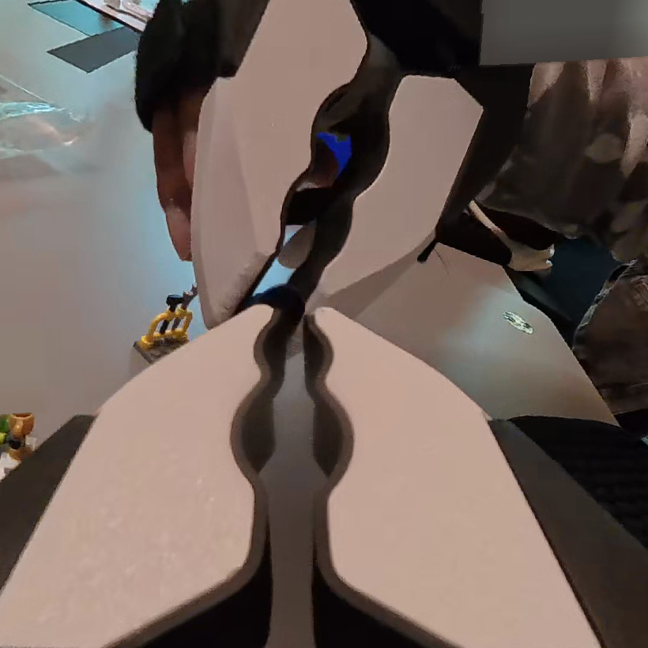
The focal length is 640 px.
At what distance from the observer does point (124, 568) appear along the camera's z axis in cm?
6.9

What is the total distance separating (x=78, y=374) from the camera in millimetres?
286

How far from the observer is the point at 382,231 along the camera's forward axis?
0.160 meters

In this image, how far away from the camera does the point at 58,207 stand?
405 millimetres

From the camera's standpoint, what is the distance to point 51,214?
15.48 inches

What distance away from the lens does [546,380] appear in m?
0.562

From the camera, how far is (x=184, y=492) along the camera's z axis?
3.13 inches
